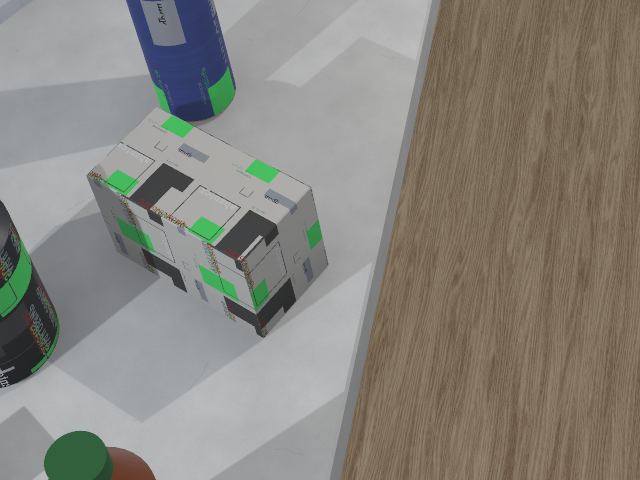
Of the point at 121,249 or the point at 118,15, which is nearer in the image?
the point at 121,249

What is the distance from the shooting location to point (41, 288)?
888 mm

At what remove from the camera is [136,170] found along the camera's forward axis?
888 millimetres

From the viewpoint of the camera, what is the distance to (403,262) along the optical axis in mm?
2042

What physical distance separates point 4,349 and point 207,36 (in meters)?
0.238

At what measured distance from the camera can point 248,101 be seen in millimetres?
1016

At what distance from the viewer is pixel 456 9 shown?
231.9 cm

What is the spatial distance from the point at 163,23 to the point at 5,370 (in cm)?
23.3

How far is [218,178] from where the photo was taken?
0.876 metres

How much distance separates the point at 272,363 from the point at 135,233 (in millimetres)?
115

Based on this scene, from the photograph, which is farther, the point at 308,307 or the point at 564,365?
the point at 564,365

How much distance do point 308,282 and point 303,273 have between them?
0.47 inches

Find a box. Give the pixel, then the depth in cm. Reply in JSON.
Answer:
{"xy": [210, 220], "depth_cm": 85.7}

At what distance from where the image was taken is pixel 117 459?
28.62 inches

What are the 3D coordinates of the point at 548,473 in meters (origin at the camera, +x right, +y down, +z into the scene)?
(0.276, 0.282, 1.821)

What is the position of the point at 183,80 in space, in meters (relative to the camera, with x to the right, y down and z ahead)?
(-0.088, -0.103, 0.974)

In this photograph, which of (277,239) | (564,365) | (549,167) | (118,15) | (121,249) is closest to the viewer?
(277,239)

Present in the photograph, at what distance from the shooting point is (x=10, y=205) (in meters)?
0.989
